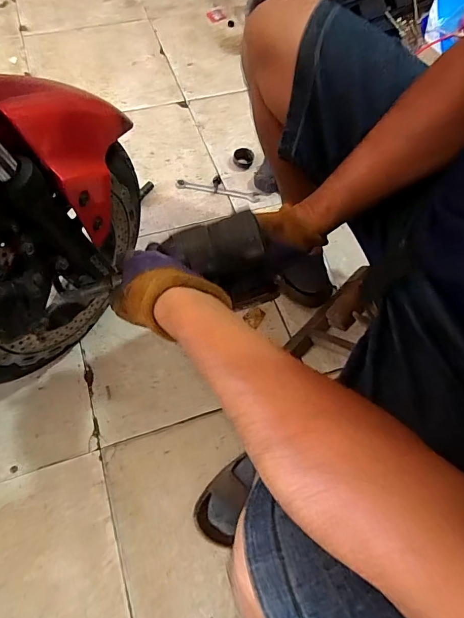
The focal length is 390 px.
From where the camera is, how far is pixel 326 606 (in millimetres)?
252

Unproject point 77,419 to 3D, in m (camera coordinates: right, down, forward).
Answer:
(-0.281, 0.192, 0.707)

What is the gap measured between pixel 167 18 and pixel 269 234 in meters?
1.147

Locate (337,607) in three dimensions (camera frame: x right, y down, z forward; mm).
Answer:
(57, 165, 252)

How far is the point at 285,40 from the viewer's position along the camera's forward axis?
0.488 m

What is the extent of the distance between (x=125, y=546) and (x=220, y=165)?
81.0 cm

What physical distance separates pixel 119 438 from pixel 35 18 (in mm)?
1271

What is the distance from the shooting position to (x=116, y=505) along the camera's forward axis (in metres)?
0.676

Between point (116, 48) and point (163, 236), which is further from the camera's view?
point (116, 48)

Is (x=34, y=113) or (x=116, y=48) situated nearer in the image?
(x=34, y=113)

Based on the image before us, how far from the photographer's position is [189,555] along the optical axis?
0.671 meters

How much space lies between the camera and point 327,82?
470 millimetres

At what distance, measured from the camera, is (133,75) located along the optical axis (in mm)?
1033

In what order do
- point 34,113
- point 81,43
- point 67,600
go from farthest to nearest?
point 81,43 > point 67,600 > point 34,113

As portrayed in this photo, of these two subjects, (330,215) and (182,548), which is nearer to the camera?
(330,215)

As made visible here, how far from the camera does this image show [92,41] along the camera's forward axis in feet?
3.545

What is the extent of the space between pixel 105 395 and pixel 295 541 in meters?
0.539

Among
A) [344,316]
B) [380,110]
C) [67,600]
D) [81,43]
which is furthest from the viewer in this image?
[81,43]

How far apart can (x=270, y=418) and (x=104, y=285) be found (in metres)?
0.250

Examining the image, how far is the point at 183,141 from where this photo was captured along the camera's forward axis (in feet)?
3.206

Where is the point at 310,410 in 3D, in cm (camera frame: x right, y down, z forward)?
(4.5, 5.8, 25.1)

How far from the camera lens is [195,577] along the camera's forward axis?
66.3 cm

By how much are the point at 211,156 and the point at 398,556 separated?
931 millimetres
